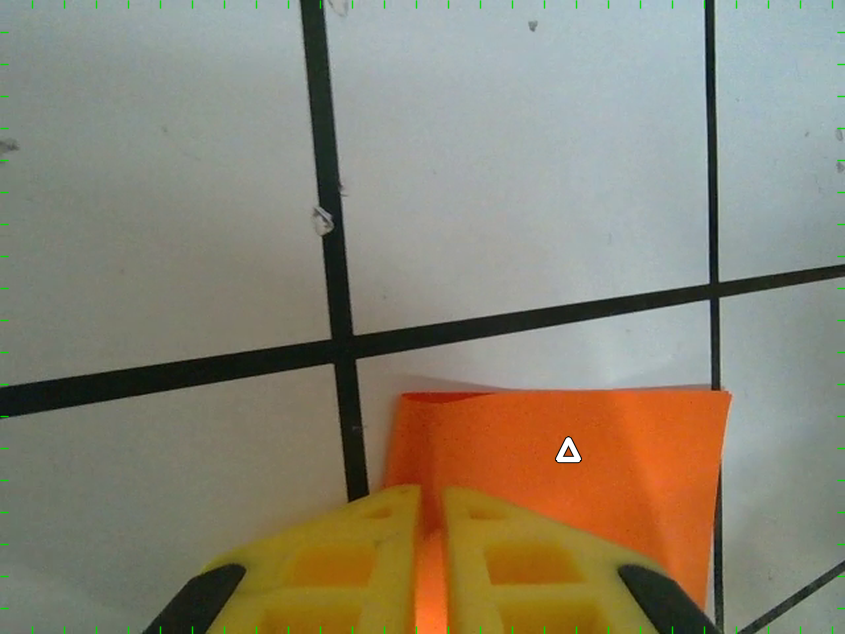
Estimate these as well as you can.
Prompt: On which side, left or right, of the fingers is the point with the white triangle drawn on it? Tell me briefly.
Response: Confirmed: right.

